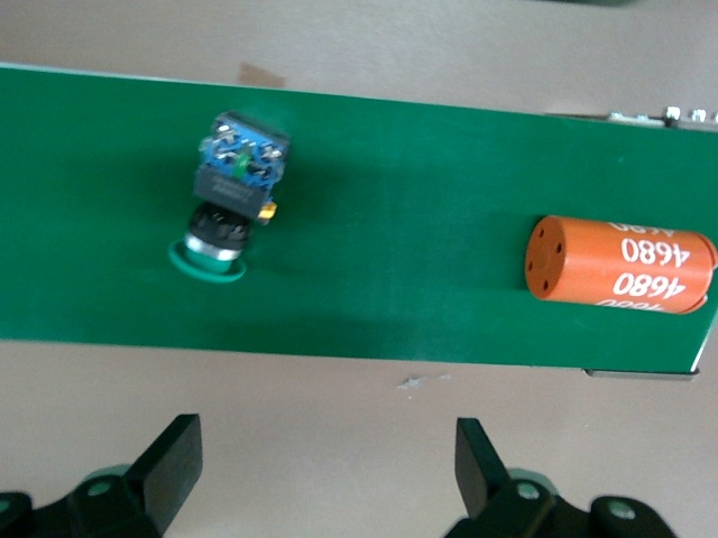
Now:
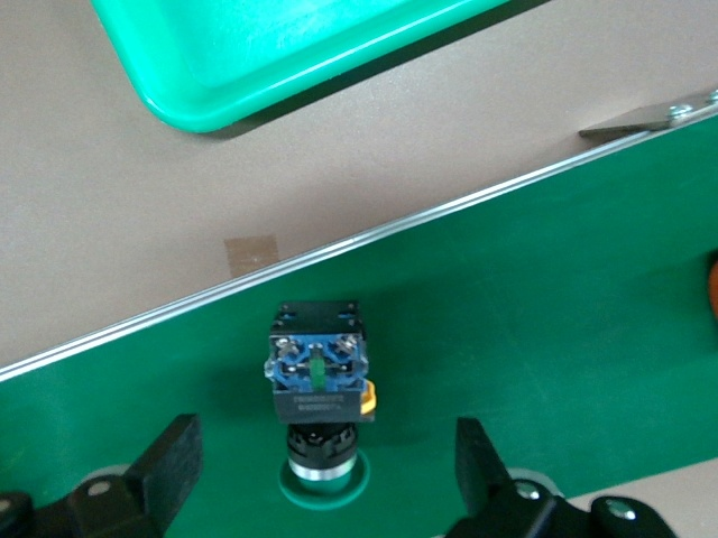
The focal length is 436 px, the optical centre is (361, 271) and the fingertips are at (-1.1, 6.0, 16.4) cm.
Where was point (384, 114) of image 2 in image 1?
[420, 25]
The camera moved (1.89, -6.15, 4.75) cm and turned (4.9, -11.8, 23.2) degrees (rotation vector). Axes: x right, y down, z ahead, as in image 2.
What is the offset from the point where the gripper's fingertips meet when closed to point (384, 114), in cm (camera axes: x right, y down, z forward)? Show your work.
Match in image 1: (420, 25)
Lens distortion: small
Corrected for the turn = (420, 25) rotated by (-4.9, 11.8, -23.2) degrees = (413, 45)
Parallax in y = 45 − 114 = -69 px
Pixels from centre = 45 − 271 = -226 px
Depth = (focal length × move down − pixels from centre × move ahead) ÷ parallax = (436 × (-6.15) − (-226) × 4.75) ÷ (-69) = (-2681.4 − (-1073.5)) ÷ (-69) = -1607.9 ÷ (-69) = 23.3 cm
Right of the camera = (x − centre x) × depth ÷ focal length = (384 − 361) × 23.3 ÷ 436 = 1.2 cm
Down from the camera = (y − centre y) × depth ÷ focal length = (114 − 271) × 23.3 ÷ 436 = -8.4 cm
From the fingertips = (right, down, depth) − fingertips = (1.2, -8.4, 23.3) − (-1.1, 6.0, 16.4) = (2.3, -14.4, 6.9) cm
Between the fingers? no
